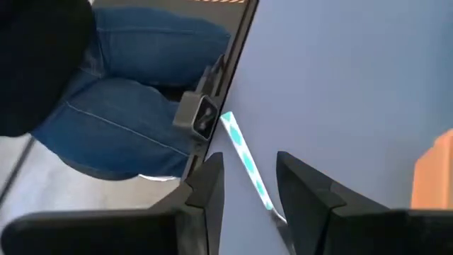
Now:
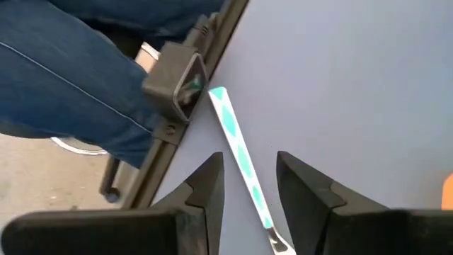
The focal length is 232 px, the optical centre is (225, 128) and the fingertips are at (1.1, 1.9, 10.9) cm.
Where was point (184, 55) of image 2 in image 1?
[195, 99]
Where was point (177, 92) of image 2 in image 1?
[193, 124]
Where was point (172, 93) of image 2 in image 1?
[190, 125]
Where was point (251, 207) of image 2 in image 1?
[255, 195]
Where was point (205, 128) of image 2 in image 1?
[221, 143]
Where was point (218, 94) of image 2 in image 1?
[227, 117]
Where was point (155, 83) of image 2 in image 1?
[180, 120]
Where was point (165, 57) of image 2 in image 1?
[184, 102]
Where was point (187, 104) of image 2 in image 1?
[204, 129]
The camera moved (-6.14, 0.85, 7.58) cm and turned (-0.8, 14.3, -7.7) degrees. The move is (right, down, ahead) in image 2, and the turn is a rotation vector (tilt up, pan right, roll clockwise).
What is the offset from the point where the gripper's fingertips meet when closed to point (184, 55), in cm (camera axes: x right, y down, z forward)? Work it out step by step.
In image 1: (195, 99)
Lens distortion: small
Without the rotation = (195, 99) rotated by (0.8, -14.3, 7.7) degrees = (138, 86)
Shift in x = 138 - 184 = -46 px
Pixels from centre = 138 - 225 = -87 px
Depth = (focal length * move right - pixels from centre * move ahead) / shift = (232 * (-6.14) - (-87) * 7.58) / (-46) = (-1424.48 - (-659.46)) / (-46) = -765.02 / (-46) = 16.6 cm
Right of the camera = (x - centre x) * depth / focal length = (184 - 225) * 16.6 / 232 = -2.9 cm
Down from the camera = (y - centre y) * depth / focal length = (55 - 128) * 16.6 / 232 = -5.2 cm
Offset = (right, down, depth) - fingertips = (-2.9, -5.2, 16.6) - (1.1, 1.9, 10.9) = (-4.0, -7.1, 5.7) cm
Would the fingertips close on that exact spot? no
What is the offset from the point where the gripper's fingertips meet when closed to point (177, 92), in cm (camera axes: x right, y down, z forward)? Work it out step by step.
In image 1: (193, 124)
Lens distortion: small
Without the rotation = (193, 124) rotated by (0.8, -14.3, 7.7) degrees = (132, 112)
Shift in x = 132 - 177 = -45 px
Pixels from centre = 132 - 225 = -93 px
Depth = (focal length * move right - pixels from centre * move ahead) / shift = (232 * (-6.14) - (-93) * 7.58) / (-45) = (-1424.48 - (-704.94)) / (-45) = -719.54 / (-45) = 16.0 cm
Right of the camera = (x - centre x) * depth / focal length = (177 - 225) * 16.0 / 232 = -3.3 cm
Down from the camera = (y - centre y) * depth / focal length = (92 - 128) * 16.0 / 232 = -2.5 cm
Offset = (right, down, depth) - fingertips = (-3.3, -2.5, 16.0) - (1.1, 1.9, 10.9) = (-4.4, -4.4, 5.1) cm
Would the fingertips close on that exact spot? no
